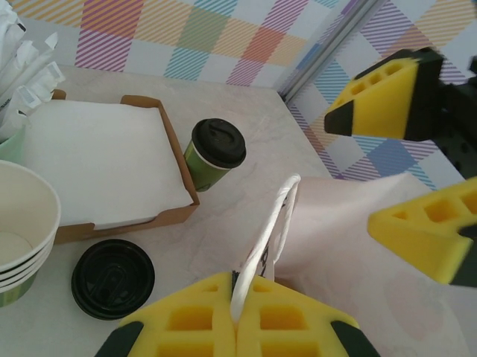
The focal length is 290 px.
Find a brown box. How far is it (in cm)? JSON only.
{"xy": [78, 232], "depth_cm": 34.2}
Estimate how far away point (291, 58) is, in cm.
78.7
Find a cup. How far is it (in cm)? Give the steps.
Position in the image: (216, 150)
Edge pixels: (188, 167), (237, 129)
Apparent size = sqrt((237 - 188)^2 + (167 - 129)^2) = 62 px
Physical size ≈ 9.5 cm
Depth = focal length * physical size / apparent size = 290 * 9.5 / 62 = 44.4 cm
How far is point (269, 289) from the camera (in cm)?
7.8
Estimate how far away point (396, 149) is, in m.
0.718
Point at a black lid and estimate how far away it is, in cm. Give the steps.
Position in the image: (113, 274)
Edge pixels: (78, 262), (148, 297)
Apparent size = sqrt((148 - 78)^2 + (297 - 262)^2) = 78 px
Physical size ≈ 8.9 cm
Depth = focal length * physical size / apparent size = 290 * 8.9 / 78 = 33.1 cm
